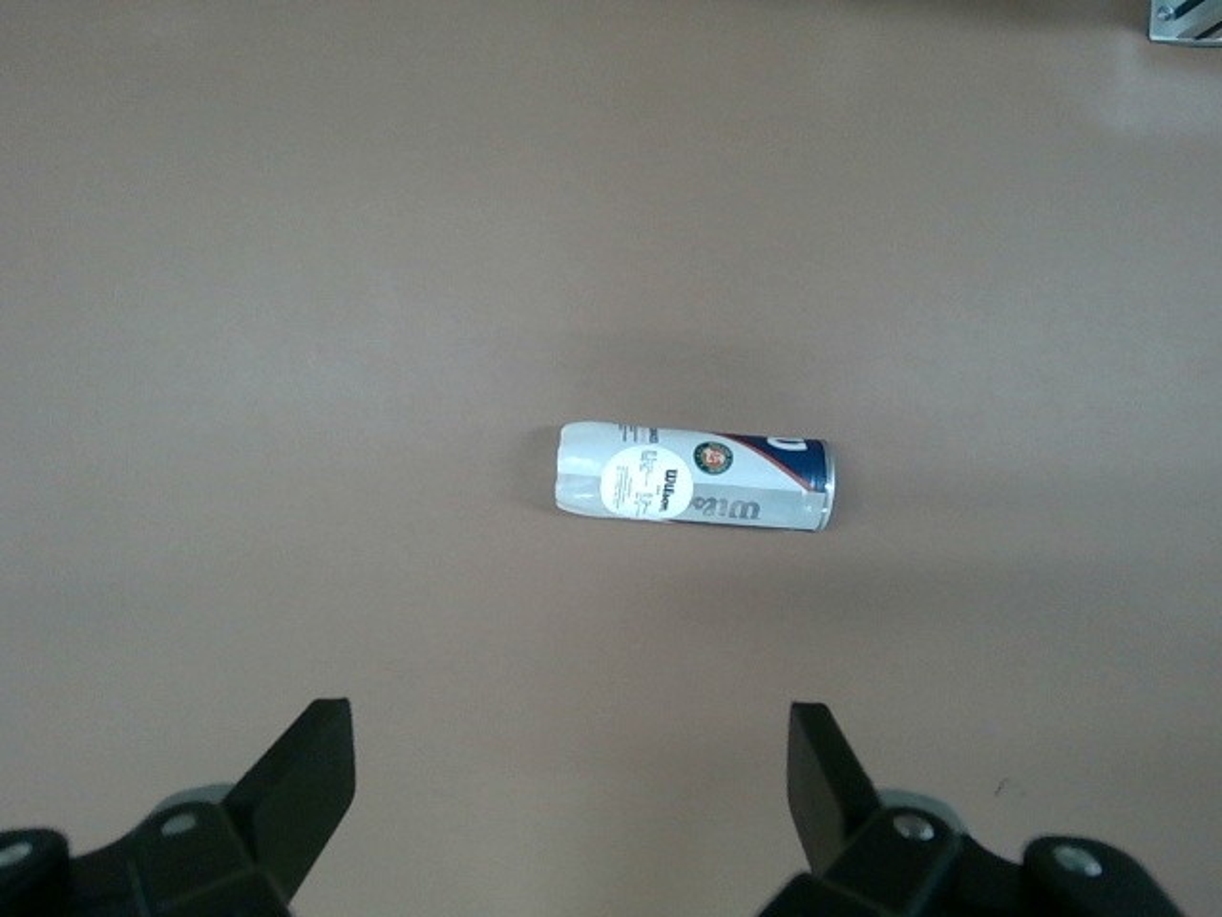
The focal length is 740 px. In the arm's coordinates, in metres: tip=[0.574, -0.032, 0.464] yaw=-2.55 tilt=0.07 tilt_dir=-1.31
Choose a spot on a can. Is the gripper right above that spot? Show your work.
Can: pixel (617, 469)
Where the gripper would land: (594, 525)
Gap right in the image ≈ 0.020 m
Gap up in the image ≈ 0.051 m
Image right, in the arm's axes = (cos(yaw), sin(yaw)) = (cos(-2.55), sin(-2.55)) = (-0.830, -0.558)
Image up, in the arm's axes = (-sin(yaw), cos(yaw)) = (0.558, -0.830)
Move = gap right × image right + gap up × image up = 0.020 × (-0.830, -0.558) + 0.051 × (0.558, -0.830) = (0.012, -0.053) m
New position = tip + move = (0.574, -0.032) + (0.012, -0.053) = (0.586, -0.085) m
Length of the move = √(0.012² + (-0.053)²) = 0.054 m
Lined up (within 0.02 m)? 0.054 ≥ 0.02, so no
